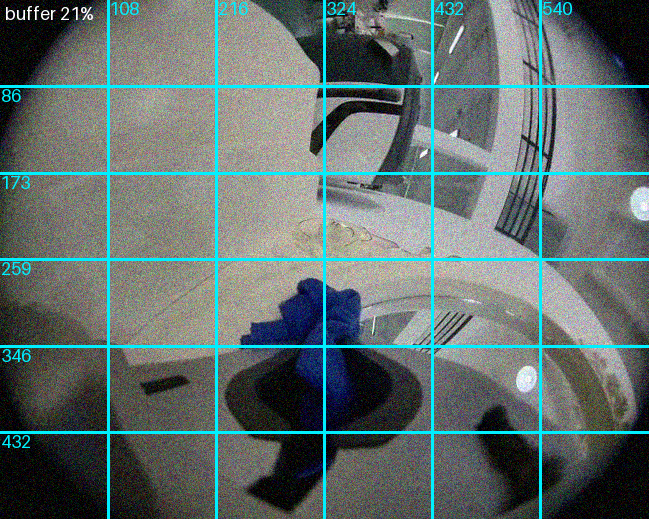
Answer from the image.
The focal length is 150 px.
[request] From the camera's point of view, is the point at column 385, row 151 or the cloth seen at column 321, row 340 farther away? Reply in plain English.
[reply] The point at column 385, row 151 is the farther one.
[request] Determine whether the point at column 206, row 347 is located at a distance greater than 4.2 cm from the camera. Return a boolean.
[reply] true
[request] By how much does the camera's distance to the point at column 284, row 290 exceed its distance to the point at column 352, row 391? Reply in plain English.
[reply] The point at column 284, row 290 sits 6.5 cm further back.
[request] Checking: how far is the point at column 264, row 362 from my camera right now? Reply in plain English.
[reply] 6.8 cm.
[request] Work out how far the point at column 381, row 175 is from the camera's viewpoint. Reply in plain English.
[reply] Around 56.1 cm.
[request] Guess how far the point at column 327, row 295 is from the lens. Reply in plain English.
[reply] It's 11.0 cm away.
